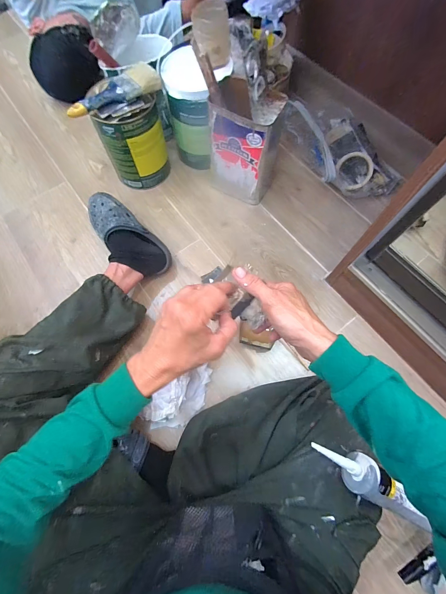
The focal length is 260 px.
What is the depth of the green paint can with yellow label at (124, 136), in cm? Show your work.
Edge pixels: (129, 104), (154, 187)
Actual size: about 22.7 cm
Apparent size = sqrt((154 - 129)^2 + (187 - 104)^2) = 87 px
Depth = focal length * actual size / apparent size = 260 * 22.7 / 87 = 67.8 cm
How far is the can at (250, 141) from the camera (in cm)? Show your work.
Edge pixels: (245, 80), (225, 193)
Actual size: about 28.8 cm
Apparent size = sqrt((245 - 225)^2 + (193 - 80)^2) = 115 px
Depth = focal length * actual size / apparent size = 260 * 28.8 / 115 = 65.1 cm
